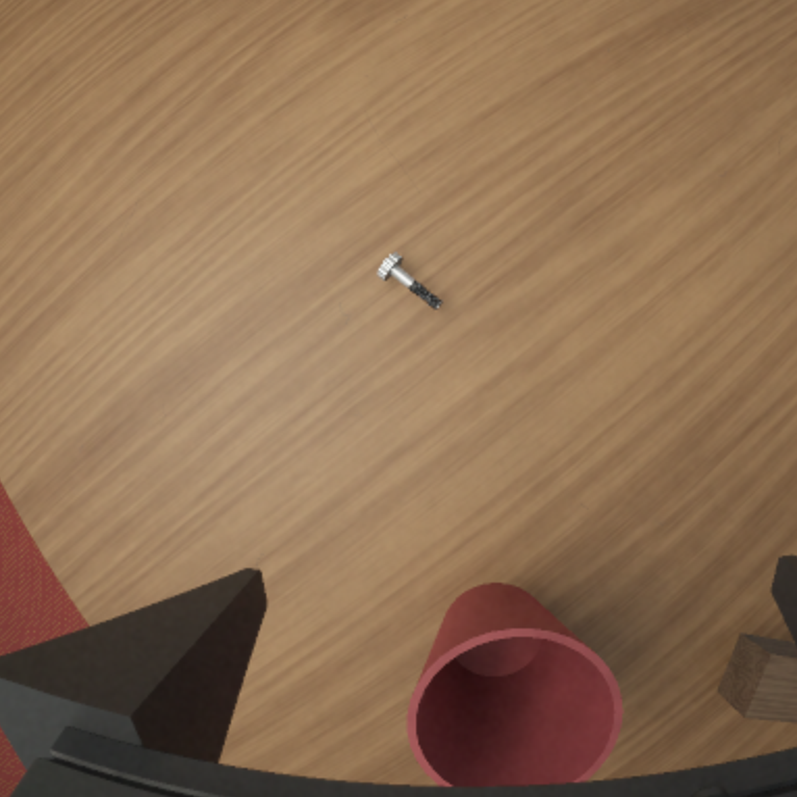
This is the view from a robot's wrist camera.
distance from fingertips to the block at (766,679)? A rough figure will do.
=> 217 mm
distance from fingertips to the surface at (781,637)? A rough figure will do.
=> 255 mm
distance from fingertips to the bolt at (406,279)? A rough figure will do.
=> 193 mm
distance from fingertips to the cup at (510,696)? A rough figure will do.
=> 178 mm
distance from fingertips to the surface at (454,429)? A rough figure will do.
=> 176 mm
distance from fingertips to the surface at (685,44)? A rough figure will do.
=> 325 mm
